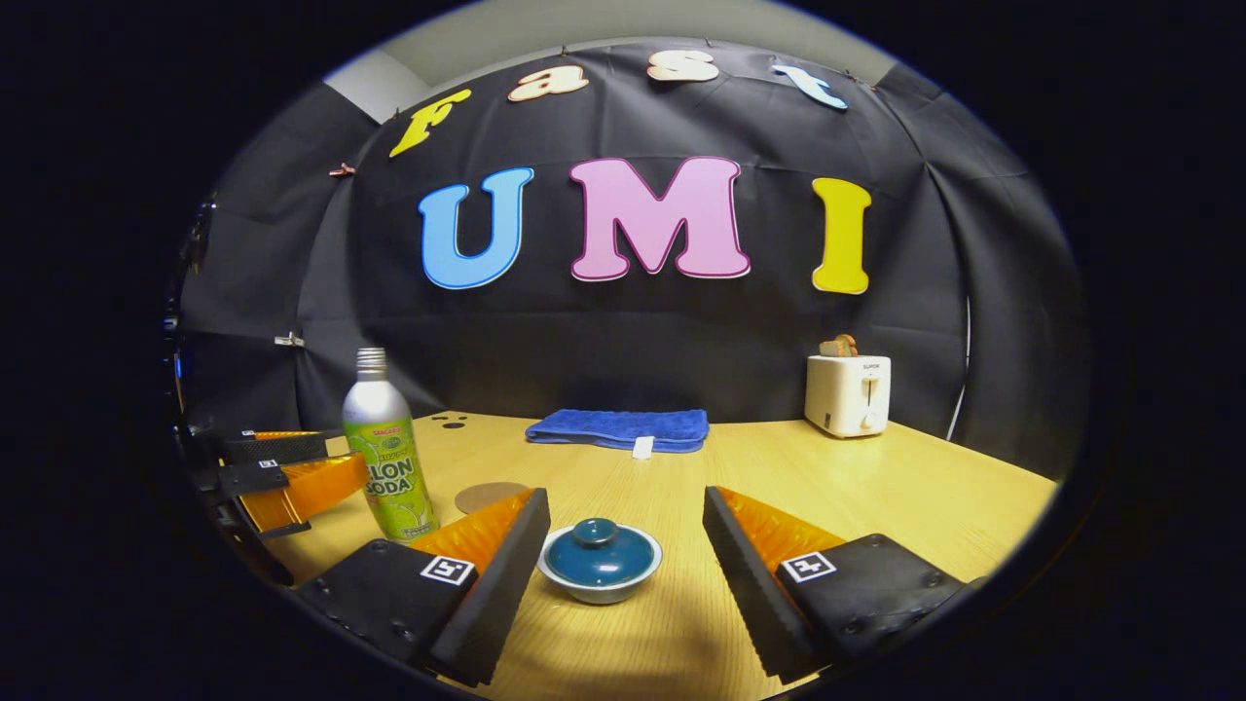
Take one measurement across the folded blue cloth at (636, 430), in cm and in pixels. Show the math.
Real size ≈ 35.3 cm
Endpoints: (527, 430), (707, 430)
Apparent size = 707 − 527 = 180 px
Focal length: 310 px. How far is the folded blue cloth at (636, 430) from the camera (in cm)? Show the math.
Distance = focal length × real size ÷ apparent size = 310 × 35.3 ÷ 180 = 60.8 cm
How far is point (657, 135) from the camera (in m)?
0.533
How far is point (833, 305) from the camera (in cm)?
58.0
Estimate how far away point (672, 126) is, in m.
0.522
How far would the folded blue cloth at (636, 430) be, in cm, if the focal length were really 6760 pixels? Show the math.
Distance = focal length × real size ÷ apparent size = 6760 × 35.3 ÷ 180 = 1325.7 cm
